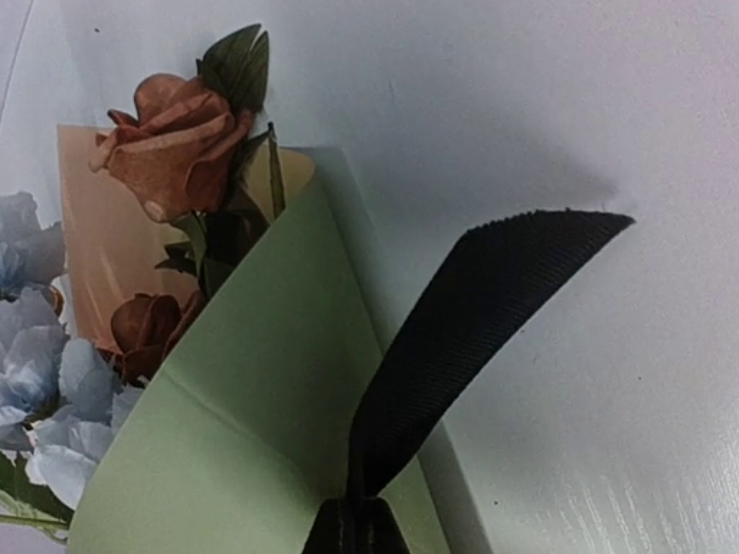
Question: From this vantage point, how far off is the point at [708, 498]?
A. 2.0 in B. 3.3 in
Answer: B

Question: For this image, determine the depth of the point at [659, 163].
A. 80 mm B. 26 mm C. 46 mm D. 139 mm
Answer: A

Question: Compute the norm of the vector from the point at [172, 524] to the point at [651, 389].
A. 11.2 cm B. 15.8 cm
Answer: A

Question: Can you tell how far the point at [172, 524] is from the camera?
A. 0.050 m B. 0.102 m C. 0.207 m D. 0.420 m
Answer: B

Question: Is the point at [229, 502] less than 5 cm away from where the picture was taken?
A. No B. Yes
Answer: A

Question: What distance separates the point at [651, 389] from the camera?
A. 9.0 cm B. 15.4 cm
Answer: A

